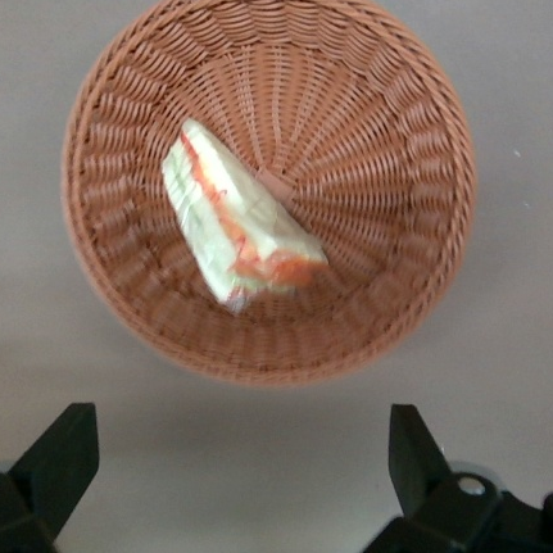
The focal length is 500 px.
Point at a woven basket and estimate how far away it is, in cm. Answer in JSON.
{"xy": [320, 90], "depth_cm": 36.9}
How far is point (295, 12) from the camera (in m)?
0.331
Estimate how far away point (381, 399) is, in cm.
45.1
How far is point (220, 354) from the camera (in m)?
0.394
